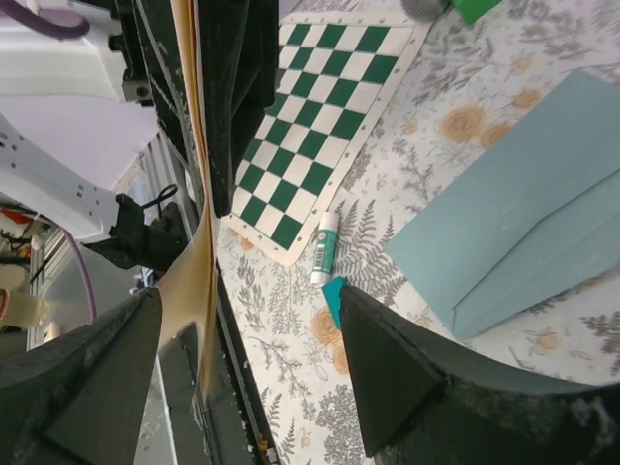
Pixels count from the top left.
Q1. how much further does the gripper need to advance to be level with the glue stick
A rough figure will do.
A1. About 208 mm

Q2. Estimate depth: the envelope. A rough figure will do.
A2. About 335 mm

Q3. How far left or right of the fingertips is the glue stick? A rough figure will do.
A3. 79 mm right

